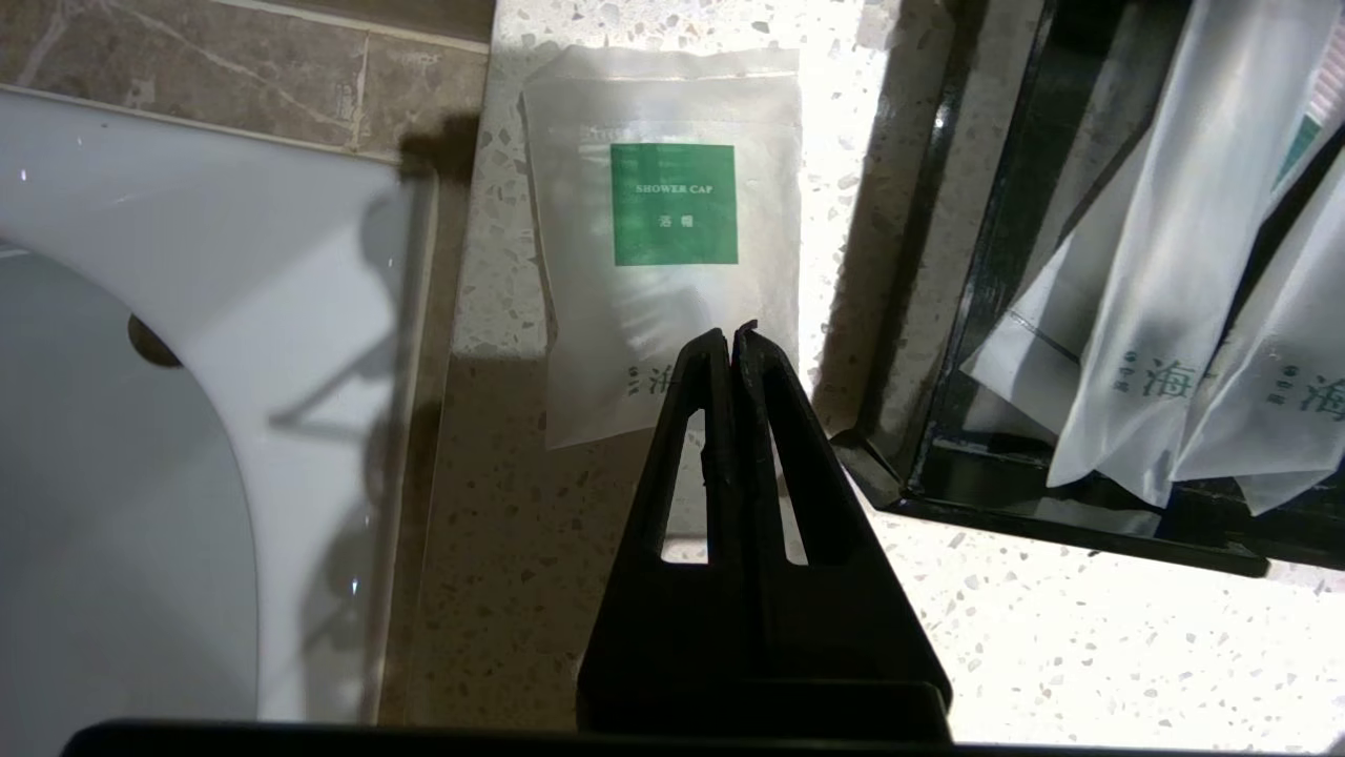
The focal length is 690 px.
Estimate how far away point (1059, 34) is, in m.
0.166
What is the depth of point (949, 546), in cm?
19.8
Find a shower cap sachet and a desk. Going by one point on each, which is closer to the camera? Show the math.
Shower cap sachet: at (664, 242), depth ~ 16.0 cm
Desk: at (1051, 651), depth ~ 20.6 cm
Depths: 16.0 < 20.6
Closer to the camera: shower cap sachet
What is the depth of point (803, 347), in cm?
18.2
